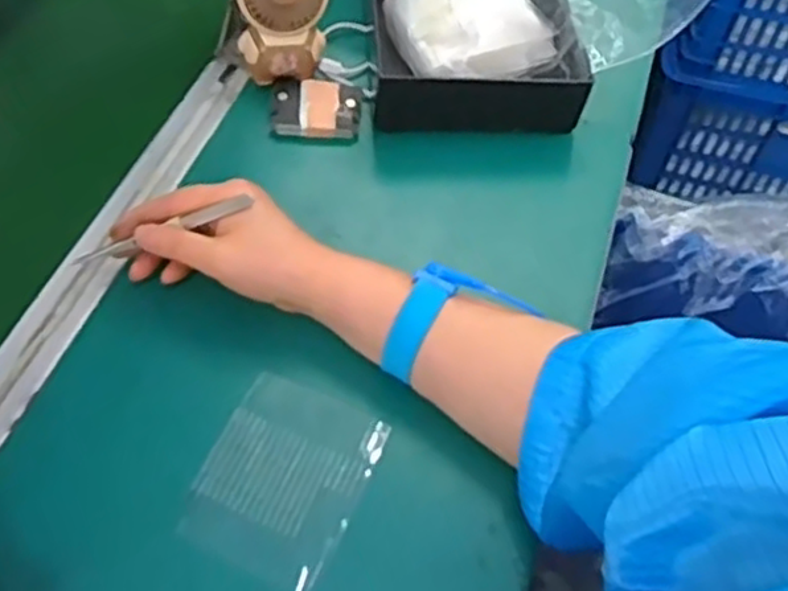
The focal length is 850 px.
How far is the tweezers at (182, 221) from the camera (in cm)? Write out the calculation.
Edge pixels: (78, 265), (253, 200)
True size parallel to the image plane ≈ 11.8 cm
Size in pixels = √((253 − 78)² + (265 − 200)²) = 187 px
Depth = focal length × true size ÷ size in pixels = 850 × 11.8 ÷ 187 = 53.6 cm
